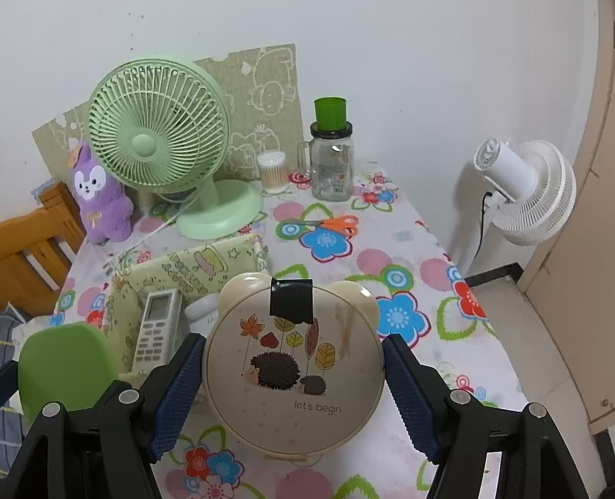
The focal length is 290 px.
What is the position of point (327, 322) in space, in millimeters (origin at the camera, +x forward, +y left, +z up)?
(114, -8, -29)

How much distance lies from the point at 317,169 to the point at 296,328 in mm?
420

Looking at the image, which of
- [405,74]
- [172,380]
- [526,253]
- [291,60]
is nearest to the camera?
[172,380]

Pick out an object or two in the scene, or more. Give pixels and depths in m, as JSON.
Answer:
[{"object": "cream round hedgehog case", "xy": [293, 365], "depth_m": 0.106}, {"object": "floral tablecloth", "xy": [390, 270], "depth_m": 0.408}, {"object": "white standing fan", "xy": [527, 191], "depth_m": 0.538}, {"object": "white jar", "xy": [202, 309], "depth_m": 0.332}, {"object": "box", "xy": [202, 261], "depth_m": 0.336}, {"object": "white remote control", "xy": [156, 330], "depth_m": 0.292}]

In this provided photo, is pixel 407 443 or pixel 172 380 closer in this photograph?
pixel 172 380

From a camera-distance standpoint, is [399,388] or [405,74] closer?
[399,388]

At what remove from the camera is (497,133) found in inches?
26.00

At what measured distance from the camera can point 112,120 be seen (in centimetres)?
27.7

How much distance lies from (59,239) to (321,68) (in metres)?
0.767

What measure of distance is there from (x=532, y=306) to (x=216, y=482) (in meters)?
1.509

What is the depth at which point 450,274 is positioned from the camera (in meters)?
0.394

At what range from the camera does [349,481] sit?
0.707 ft

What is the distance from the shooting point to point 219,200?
1.728 feet

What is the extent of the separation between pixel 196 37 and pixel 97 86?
9.17 inches

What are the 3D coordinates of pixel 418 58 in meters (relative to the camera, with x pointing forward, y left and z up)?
(0.497, -0.246, 0.419)

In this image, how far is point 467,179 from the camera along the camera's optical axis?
755 millimetres

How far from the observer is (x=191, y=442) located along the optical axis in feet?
0.816

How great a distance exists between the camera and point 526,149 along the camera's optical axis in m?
0.560
